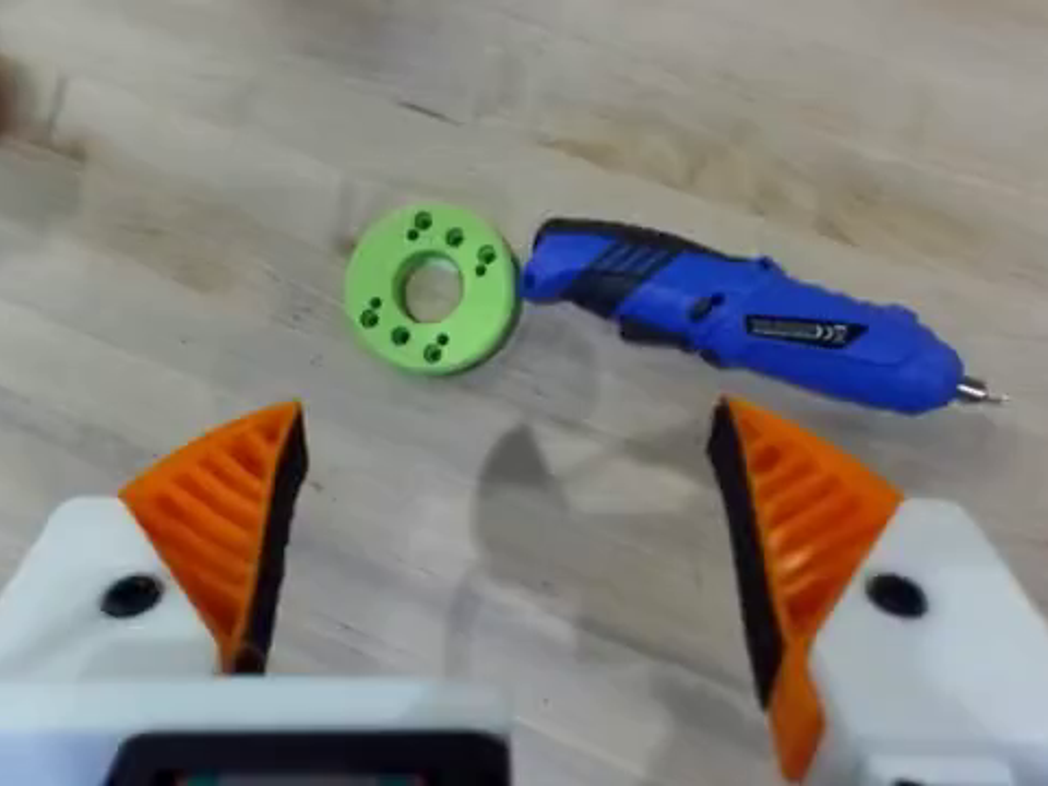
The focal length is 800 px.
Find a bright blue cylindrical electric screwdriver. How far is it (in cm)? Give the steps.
Position in the image: (699, 302)
Edges: (534, 255), (964, 373)
Apparent span = sqrt((964 - 534)^2 + (373 - 255)^2) = 446 px
Real span: about 19.9 cm
Depth = focal length * real span / apparent span = 800 * 19.9 / 446 = 35.7 cm
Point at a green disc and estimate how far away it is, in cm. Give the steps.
Position in the image: (424, 232)
Edges: (431, 204), (431, 374)
Apparent span = 374 - 204 = 170 px
Real span: about 8.8 cm
Depth = focal length * real span / apparent span = 800 * 8.8 / 170 = 41.4 cm
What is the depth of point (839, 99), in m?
0.41
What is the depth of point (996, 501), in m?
0.38
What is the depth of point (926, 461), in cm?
38.4
